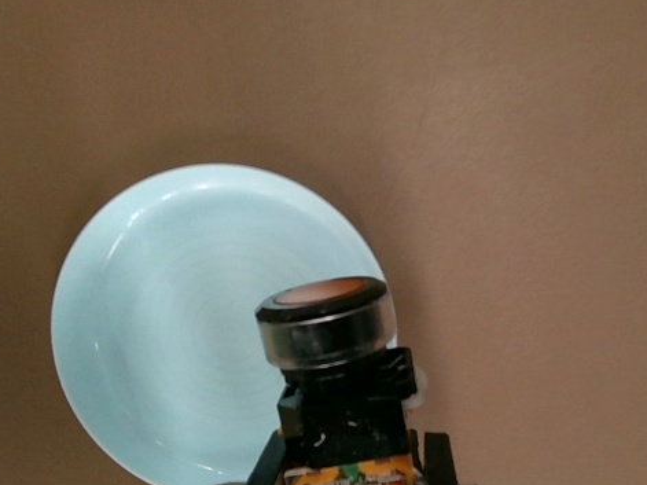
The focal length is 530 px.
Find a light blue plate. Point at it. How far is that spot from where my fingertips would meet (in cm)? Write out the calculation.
Where the fingertips would meet: pixel (363, 465), depth ≈ 16.4 cm
Light blue plate: pixel (168, 379), depth ≈ 30.1 cm
Ahead = object depth − fingertip depth = 30.1 − 16.4 = 13.7 cm
Right of the fingertips ≈ -12.1 cm
Down from the fingertips ≈ 0.2 cm
Straight-line distance = √(ahead² + right² + down²) = √(13.7² + (-12.1)² + 0.2²) = 18.3 cm
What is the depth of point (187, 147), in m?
0.29
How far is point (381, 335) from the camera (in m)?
0.14
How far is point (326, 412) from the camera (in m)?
0.13
